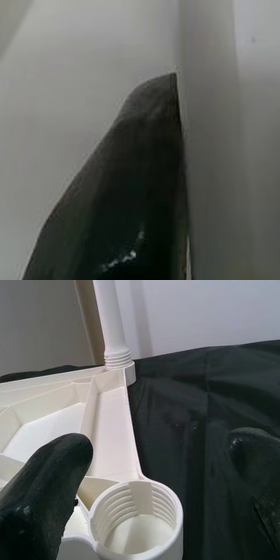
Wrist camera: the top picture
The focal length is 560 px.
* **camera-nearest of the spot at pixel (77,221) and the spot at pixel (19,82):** The spot at pixel (77,221).
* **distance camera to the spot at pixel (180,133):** 81 mm.
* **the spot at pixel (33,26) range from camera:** 144 mm.
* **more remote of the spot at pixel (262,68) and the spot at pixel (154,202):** The spot at pixel (262,68).
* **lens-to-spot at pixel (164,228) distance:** 66 mm.
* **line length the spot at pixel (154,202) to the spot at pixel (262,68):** 55 mm.
